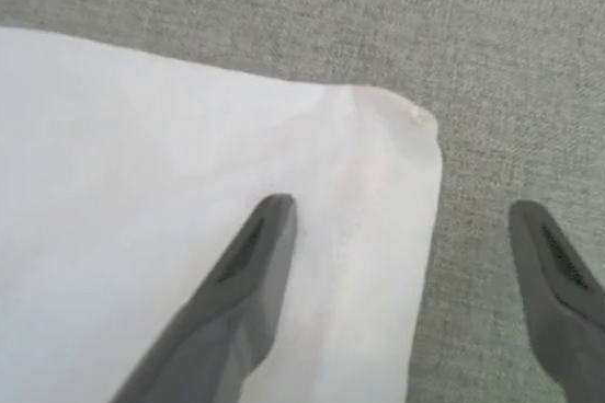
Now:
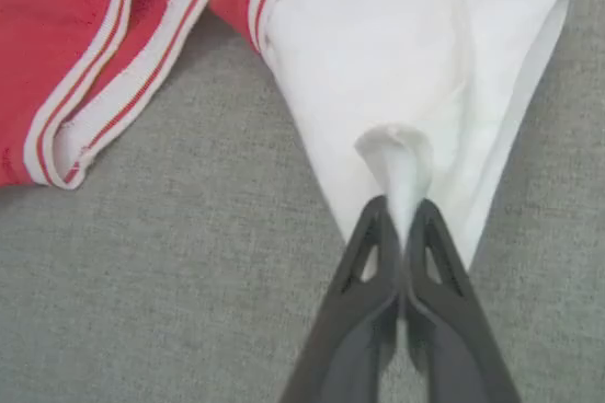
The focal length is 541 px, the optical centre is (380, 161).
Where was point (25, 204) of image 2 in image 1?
out of view
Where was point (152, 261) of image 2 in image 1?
out of view
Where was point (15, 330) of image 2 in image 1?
out of view
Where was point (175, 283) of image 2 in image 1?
out of view
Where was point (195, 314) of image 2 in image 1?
out of view
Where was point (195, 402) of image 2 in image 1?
out of view
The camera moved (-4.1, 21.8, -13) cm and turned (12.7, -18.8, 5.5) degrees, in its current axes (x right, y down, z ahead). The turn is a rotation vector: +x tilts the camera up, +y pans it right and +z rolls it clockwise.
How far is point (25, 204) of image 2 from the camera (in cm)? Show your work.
Same point in image 1: out of view, so can't triangulate
Depth: about 21.7 cm
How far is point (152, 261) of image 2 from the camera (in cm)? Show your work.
Same point in image 1: out of view, so can't triangulate
Depth: about 18.6 cm
